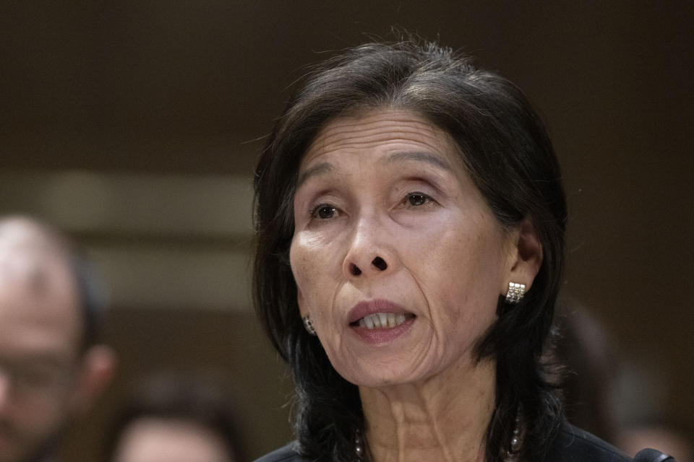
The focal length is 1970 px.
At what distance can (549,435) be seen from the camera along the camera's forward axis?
4.15 m

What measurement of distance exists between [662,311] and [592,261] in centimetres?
38

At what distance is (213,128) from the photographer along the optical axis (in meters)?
8.44

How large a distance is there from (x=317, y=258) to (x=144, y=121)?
14.7 feet

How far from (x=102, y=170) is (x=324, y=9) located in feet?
3.85

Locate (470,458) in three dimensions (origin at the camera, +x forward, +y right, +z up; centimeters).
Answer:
(414, 26, -48)

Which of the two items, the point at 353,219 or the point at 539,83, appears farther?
the point at 539,83

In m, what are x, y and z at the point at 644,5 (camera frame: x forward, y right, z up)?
(8.48, 1.28, 0.97)

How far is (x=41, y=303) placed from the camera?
20.2 ft

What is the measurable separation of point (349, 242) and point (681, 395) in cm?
442

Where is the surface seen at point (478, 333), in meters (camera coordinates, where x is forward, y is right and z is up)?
(4.14, 0.28, -0.22)

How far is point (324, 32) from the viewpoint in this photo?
8398 mm

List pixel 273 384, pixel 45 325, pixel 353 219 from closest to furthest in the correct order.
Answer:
pixel 353 219 → pixel 45 325 → pixel 273 384

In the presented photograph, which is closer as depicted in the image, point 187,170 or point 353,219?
point 353,219

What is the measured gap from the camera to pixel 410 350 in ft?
12.8

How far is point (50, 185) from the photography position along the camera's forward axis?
831 cm

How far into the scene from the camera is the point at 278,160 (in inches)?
172

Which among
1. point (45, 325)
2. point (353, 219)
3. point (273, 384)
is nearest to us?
point (353, 219)

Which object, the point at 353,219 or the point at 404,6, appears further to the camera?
the point at 404,6

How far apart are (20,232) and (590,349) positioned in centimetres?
205

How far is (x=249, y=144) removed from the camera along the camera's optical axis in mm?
8469

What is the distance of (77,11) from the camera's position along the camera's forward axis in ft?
27.3

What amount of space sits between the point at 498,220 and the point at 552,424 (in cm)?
45
